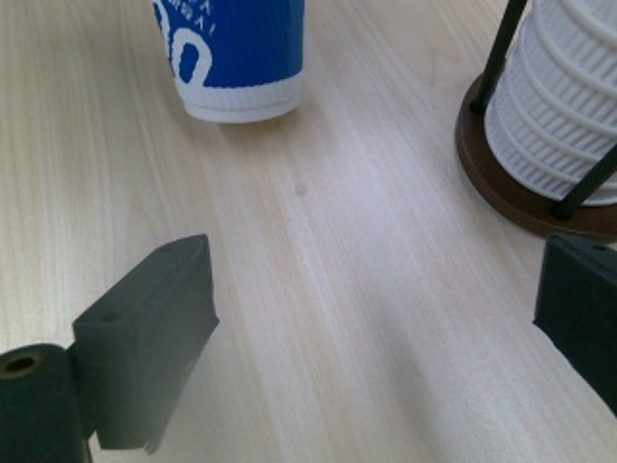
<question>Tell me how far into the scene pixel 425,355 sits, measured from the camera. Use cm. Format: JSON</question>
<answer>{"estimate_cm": 16.7}</answer>
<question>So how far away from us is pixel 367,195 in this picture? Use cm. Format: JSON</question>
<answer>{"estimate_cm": 19.8}</answer>
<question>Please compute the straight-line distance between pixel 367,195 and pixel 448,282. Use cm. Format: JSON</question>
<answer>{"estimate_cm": 5.5}</answer>
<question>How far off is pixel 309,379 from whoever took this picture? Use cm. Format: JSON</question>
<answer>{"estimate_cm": 16.8}</answer>
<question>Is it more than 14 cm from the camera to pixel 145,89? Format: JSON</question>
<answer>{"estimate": true}</answer>
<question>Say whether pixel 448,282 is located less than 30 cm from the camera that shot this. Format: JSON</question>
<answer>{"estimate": true}</answer>
